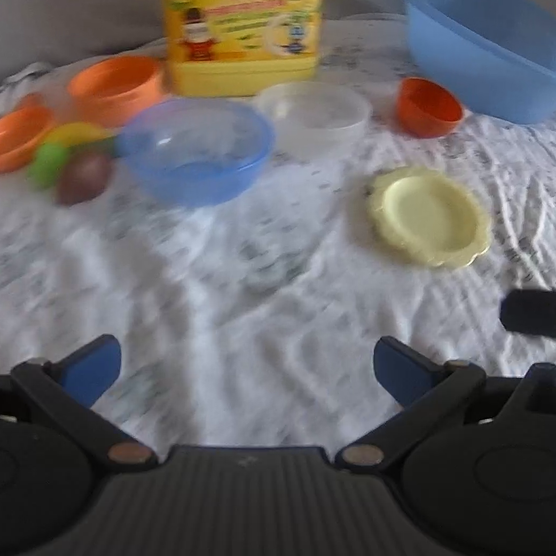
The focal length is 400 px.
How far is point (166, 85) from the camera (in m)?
0.396
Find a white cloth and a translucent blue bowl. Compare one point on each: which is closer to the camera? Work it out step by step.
White cloth: at (242, 306), depth ≈ 23.3 cm
Translucent blue bowl: at (196, 151), depth ≈ 30.2 cm
Compare the depths: 23.3 < 30.2
Closer: white cloth
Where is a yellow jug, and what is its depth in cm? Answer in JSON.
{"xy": [242, 1], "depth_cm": 30.8}
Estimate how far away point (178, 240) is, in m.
0.264
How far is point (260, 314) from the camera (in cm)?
23.0
